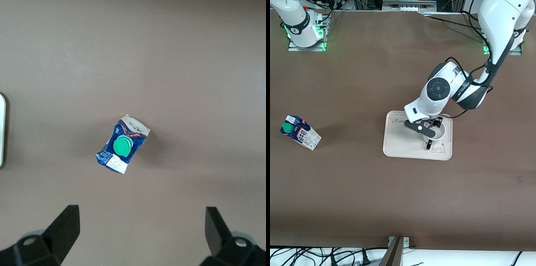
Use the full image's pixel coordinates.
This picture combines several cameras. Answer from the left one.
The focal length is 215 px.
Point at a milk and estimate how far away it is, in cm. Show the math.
Position in the image: (123, 145)
Edge pixels: (111, 137), (135, 152)
Size in the image = sqrt((135 - 111)^2 + (152 - 137)^2) = 28 px
Actual size: about 5.2 cm
Distance = focal length * actual size / size in the image = 215 * 5.2 / 28 = 39.9 cm
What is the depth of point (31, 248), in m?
0.101
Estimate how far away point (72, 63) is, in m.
0.539
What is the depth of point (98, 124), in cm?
56.4
